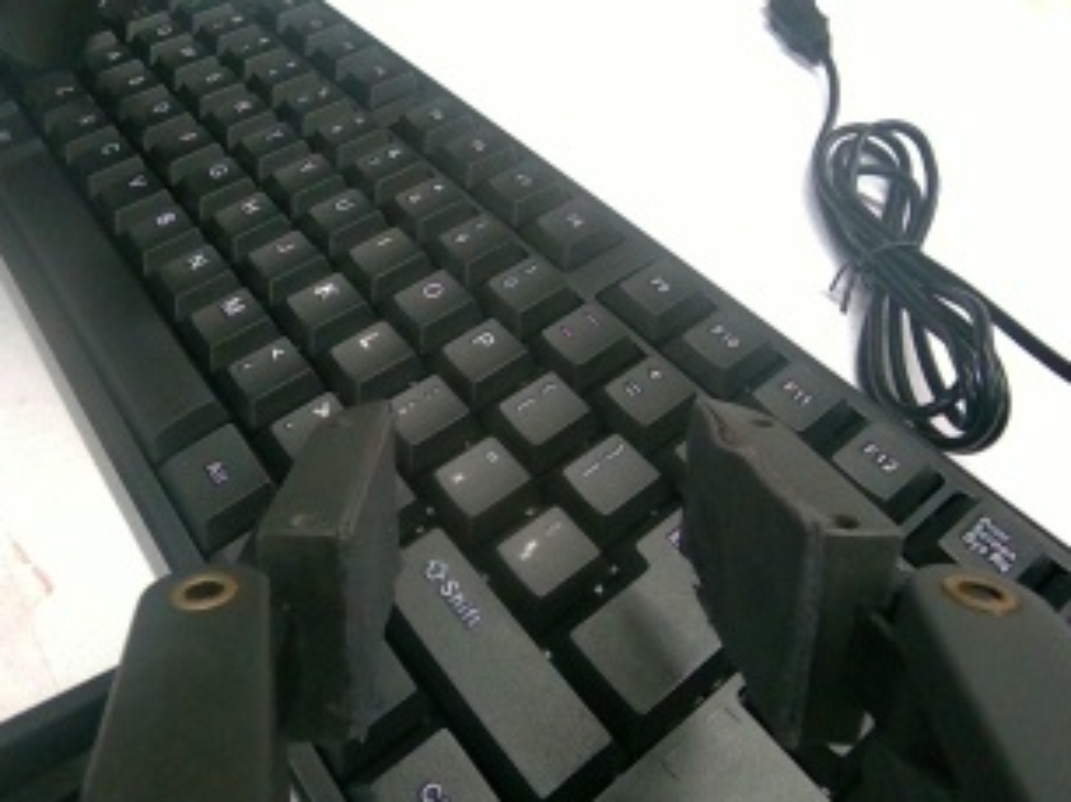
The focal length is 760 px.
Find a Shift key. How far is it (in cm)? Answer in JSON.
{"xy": [530, 730], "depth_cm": 11.3}
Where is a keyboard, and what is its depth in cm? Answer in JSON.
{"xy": [299, 250], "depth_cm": 17.7}
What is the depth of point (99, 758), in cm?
5.2
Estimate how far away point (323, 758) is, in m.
0.116
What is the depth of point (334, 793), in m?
0.113
